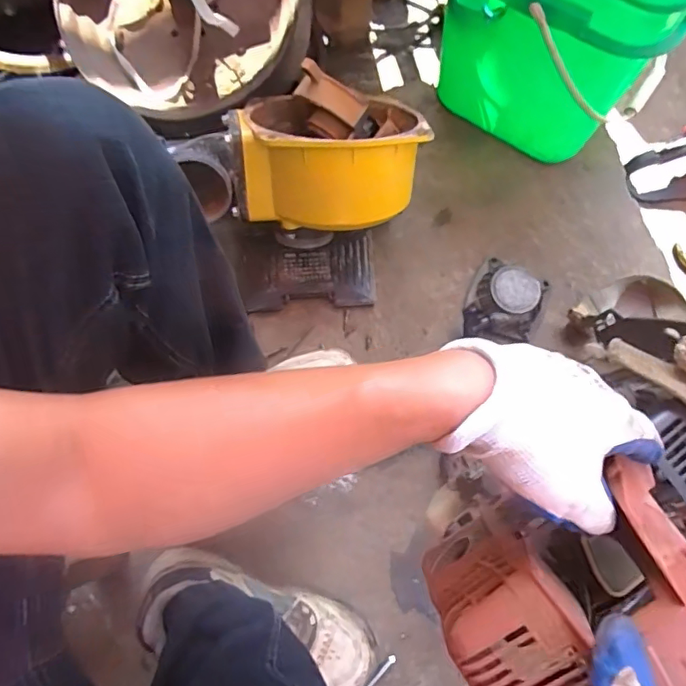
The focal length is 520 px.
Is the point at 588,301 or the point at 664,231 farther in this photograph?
the point at 664,231

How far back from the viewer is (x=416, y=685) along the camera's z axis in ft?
2.151

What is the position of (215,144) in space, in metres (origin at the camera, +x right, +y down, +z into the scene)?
(-0.158, -0.254, 0.652)

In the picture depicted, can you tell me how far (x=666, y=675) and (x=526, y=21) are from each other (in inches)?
25.83

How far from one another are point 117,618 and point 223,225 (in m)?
0.527

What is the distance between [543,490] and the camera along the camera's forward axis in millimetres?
259

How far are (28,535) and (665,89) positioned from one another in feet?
4.056

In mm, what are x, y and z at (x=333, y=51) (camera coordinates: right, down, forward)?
(-13, -510, 866)

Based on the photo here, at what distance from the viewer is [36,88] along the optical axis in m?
0.304

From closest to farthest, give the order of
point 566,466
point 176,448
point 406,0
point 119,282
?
point 566,466, point 176,448, point 119,282, point 406,0

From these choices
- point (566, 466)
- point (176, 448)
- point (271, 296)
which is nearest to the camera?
point (566, 466)

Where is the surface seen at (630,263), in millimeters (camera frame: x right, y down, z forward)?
(444, -126, 762)

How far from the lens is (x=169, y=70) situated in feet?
2.426

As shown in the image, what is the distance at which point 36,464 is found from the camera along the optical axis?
0.269 meters

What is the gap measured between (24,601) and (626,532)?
0.390m

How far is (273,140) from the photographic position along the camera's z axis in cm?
58.6

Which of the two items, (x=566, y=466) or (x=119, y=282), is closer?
(x=566, y=466)

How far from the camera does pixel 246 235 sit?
78.5 cm

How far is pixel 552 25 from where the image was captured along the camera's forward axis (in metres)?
0.569

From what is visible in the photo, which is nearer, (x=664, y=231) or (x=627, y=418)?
(x=627, y=418)

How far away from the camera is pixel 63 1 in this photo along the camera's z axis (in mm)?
745

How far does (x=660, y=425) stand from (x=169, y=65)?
2.533 feet

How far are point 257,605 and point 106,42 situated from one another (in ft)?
2.490
